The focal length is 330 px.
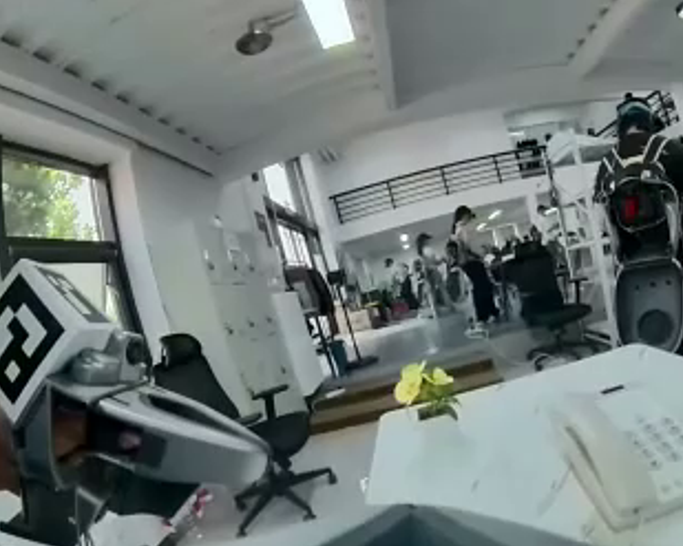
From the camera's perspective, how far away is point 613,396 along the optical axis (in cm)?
34.5

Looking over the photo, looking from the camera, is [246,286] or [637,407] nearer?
[637,407]

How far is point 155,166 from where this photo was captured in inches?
106.38

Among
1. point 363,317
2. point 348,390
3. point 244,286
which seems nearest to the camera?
point 244,286

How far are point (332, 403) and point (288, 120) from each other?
108.71 inches

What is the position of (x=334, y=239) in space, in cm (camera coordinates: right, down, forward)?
(-9.9, -47.0, 486.0)

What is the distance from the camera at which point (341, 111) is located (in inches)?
128.09

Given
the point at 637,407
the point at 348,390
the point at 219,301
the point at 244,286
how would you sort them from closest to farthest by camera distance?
the point at 637,407 < the point at 219,301 < the point at 244,286 < the point at 348,390

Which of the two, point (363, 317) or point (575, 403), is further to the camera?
point (363, 317)

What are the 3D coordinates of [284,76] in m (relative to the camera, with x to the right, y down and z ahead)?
(-0.497, -1.571, 2.641)

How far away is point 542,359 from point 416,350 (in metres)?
1.514

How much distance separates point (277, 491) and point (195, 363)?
88.2cm

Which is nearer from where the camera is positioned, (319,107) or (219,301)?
(219,301)

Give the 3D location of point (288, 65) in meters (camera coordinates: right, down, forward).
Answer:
(-0.450, -1.598, 2.522)

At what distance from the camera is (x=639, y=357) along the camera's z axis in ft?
1.822

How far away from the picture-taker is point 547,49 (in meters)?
2.586

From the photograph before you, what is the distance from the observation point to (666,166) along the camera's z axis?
103.4cm

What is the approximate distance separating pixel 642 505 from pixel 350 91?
3.443 m

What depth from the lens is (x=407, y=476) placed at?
460 mm

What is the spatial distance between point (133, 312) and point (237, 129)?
1.898m

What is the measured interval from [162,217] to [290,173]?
2.869m

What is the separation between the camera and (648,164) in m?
1.079

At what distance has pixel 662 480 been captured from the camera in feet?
0.648
